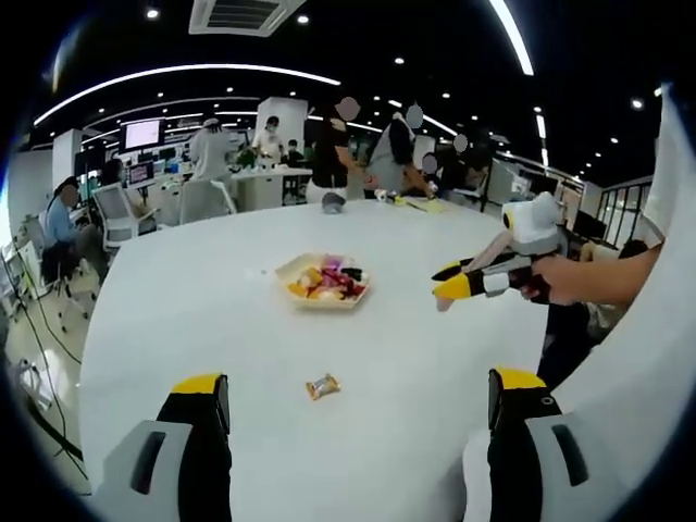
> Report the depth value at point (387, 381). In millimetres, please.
That's 302 millimetres.
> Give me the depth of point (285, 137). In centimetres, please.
484.8 centimetres or so.
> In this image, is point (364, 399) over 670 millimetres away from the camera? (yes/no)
no
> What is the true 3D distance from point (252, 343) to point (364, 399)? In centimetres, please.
approx 19.6 centimetres
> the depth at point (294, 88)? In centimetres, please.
I'd say 422.4 centimetres.
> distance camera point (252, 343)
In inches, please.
Its depth is about 13.1 inches.
